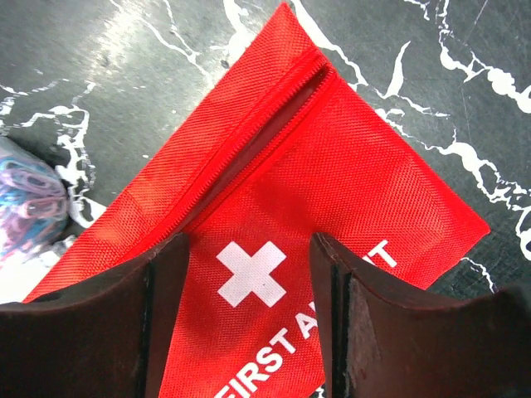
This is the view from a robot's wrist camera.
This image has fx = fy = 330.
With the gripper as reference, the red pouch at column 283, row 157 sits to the right.
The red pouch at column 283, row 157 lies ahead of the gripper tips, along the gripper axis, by 2.4 cm.
